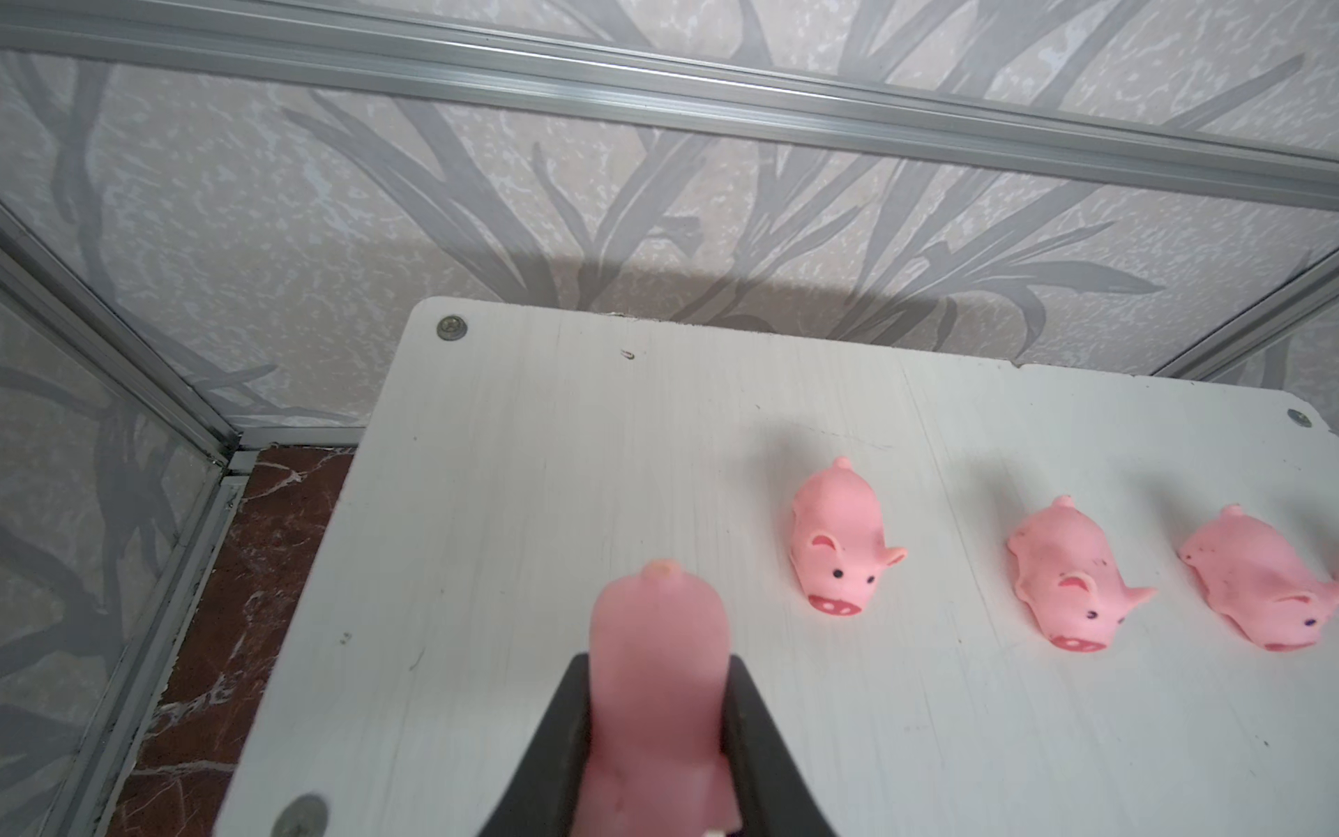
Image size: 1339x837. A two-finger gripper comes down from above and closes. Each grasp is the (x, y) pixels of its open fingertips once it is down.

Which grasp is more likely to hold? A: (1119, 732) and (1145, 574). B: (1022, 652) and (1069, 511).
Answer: B

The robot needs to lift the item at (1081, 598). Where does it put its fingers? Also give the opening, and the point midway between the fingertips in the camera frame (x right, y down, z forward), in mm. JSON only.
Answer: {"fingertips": [[962, 587], [1117, 551]], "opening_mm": 79, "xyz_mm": [148, 56, 184]}

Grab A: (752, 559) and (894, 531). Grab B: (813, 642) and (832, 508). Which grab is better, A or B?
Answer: A

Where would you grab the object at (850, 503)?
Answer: [[757, 543], [889, 538]]

